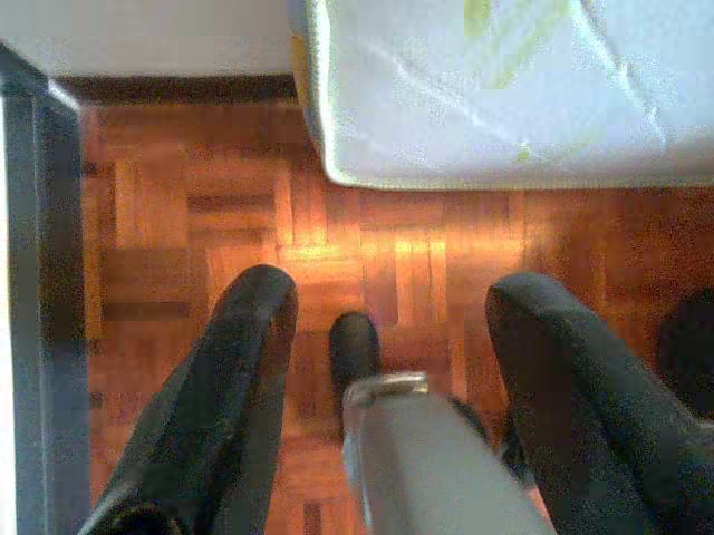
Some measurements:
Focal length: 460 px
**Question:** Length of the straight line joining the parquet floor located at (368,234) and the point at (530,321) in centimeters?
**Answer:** around 58.7 centimetres

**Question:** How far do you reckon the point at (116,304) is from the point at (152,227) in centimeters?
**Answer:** around 12.1 centimetres

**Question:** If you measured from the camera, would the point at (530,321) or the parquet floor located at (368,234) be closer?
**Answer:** the point at (530,321)

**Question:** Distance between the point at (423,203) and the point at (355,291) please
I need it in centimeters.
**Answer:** around 16.4 centimetres

